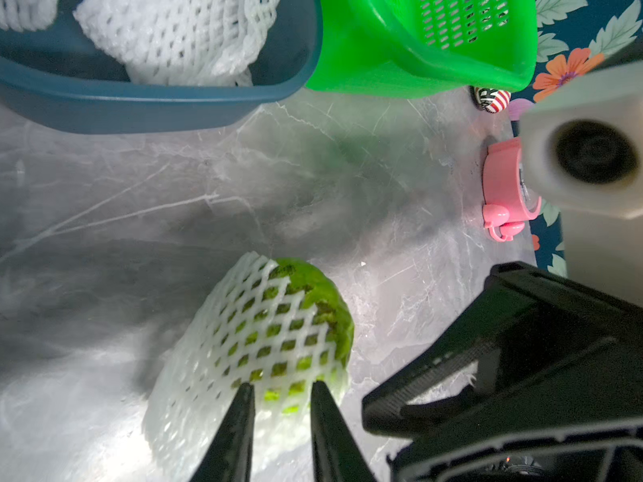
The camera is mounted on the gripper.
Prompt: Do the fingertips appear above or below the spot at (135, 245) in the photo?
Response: In the photo, the fingertips are below the spot at (135, 245).

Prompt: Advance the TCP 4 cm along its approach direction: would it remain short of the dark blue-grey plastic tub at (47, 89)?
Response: No

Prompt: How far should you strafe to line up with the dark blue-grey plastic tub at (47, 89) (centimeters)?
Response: It's 7 cm to the left.

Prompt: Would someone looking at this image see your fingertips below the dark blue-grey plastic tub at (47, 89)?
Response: Yes.

